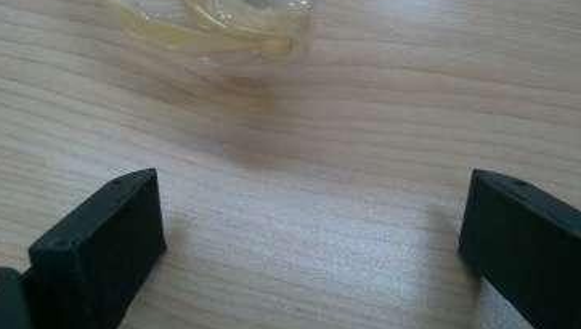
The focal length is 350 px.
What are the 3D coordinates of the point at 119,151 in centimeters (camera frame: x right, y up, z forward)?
(-5.7, 0.4, 11.4)

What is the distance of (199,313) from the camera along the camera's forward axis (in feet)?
0.30

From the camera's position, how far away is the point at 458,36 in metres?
0.14

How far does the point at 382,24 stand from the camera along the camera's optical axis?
144 mm

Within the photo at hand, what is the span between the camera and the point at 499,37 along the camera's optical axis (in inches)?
5.58

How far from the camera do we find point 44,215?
0.337 ft

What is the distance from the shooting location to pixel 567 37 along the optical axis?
142mm

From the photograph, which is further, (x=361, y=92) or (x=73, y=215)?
(x=361, y=92)

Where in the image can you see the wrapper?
(214, 12)

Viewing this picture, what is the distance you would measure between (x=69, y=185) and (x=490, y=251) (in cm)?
11.9

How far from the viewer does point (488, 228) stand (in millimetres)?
80

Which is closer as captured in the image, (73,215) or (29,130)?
(73,215)

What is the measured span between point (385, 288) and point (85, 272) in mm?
74

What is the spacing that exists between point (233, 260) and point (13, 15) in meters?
0.14

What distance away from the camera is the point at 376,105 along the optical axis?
12.5 centimetres

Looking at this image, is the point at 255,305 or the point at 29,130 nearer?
the point at 255,305

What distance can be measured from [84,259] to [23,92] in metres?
0.10

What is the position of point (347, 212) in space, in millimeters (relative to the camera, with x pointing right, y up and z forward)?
(17, -15, 106)
